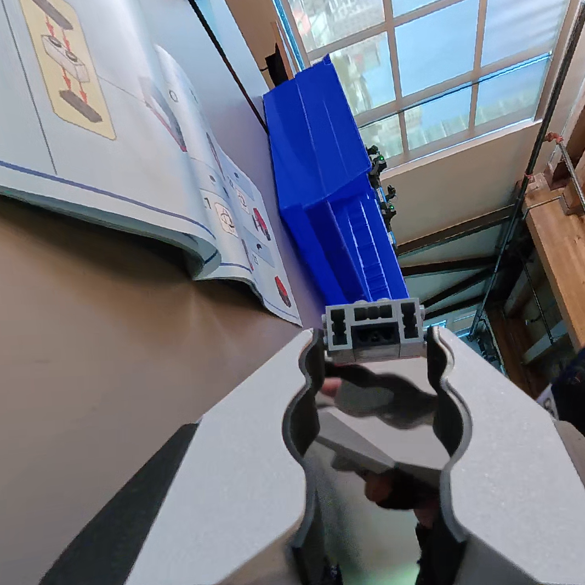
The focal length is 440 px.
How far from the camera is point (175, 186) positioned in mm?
185

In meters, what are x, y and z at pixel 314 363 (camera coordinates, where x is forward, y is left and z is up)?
(0.119, -0.007, -0.020)

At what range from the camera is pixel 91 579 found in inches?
2.52

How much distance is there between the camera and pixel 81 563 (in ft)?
0.220

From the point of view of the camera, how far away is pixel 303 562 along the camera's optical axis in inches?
2.61

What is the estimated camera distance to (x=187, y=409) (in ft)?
0.570

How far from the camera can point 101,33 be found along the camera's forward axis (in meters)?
0.187

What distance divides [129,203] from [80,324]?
4.3cm

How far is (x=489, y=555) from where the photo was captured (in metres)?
0.056

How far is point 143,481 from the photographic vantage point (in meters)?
0.081

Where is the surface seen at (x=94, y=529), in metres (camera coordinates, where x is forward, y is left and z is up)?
(0.073, 0.031, -0.039)

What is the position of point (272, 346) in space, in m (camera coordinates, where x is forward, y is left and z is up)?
(0.299, 0.011, -0.039)

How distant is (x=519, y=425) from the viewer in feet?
0.263
